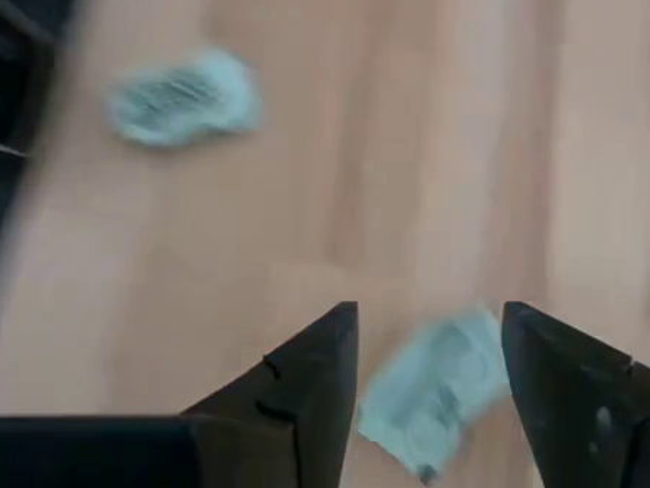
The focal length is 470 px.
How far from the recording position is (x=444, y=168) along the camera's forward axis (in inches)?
6.56

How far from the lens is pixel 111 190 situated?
0.179 metres

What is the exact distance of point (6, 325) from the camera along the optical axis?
17.4 cm

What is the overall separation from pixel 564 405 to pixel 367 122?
0.125m

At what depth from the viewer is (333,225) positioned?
0.167 m

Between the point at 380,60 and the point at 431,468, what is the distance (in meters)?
0.145

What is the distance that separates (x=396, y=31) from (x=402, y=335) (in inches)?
4.53

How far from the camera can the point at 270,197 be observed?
17.2 cm

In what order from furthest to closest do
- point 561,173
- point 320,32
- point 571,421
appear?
point 320,32
point 561,173
point 571,421

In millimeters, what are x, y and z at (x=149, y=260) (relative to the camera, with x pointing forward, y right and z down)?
(173, -60, 6)

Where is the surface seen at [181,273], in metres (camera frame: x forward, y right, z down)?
(0.171, -0.049, 0.010)

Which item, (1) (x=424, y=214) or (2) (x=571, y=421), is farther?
(1) (x=424, y=214)

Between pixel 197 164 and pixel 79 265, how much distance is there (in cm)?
5.3

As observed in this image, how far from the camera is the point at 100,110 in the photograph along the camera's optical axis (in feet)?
0.611

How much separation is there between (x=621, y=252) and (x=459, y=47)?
0.097 meters

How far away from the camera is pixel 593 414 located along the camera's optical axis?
65 mm

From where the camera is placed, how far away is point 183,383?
16.4cm

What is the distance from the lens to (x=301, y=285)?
0.165m

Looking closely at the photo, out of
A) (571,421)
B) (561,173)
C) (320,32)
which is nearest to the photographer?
(571,421)

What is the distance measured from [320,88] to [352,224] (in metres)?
0.054

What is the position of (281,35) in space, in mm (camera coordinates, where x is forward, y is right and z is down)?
(185, -16, -80)

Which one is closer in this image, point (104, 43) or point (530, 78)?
point (530, 78)
